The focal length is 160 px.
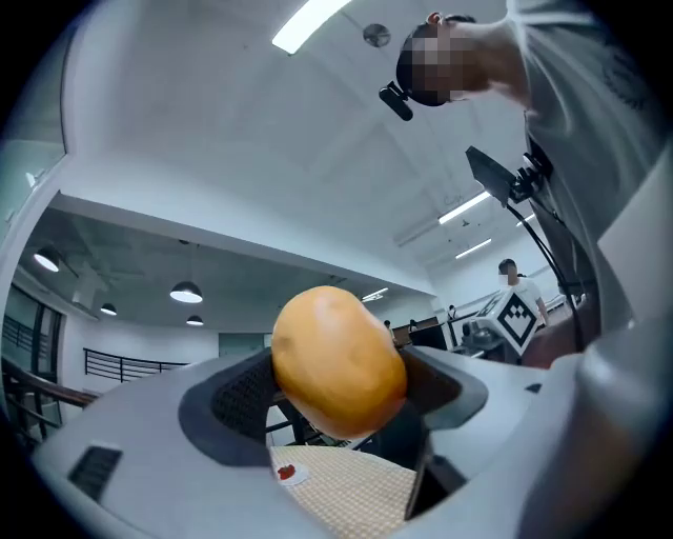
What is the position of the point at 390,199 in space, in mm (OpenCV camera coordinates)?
(1108, -1512, 3075)

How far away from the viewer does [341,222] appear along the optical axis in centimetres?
248.4

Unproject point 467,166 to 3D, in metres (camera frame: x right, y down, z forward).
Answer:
(2.645, -2.141, 2.355)

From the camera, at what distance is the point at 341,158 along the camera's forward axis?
7.381 feet

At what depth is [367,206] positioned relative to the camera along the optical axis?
10.496 feet

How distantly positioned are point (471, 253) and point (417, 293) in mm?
3214

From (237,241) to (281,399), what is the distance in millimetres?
1239

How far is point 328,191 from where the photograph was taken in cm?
268.9

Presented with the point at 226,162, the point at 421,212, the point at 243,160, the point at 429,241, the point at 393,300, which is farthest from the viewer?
the point at 393,300

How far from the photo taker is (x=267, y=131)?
1659 mm

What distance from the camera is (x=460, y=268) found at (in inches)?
202.65

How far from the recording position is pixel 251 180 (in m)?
1.516

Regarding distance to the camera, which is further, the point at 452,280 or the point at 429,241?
the point at 452,280

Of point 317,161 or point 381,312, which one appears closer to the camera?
point 317,161

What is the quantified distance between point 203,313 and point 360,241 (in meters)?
5.893

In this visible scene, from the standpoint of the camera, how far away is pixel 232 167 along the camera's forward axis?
4.575 feet

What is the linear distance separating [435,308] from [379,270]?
4.338 m
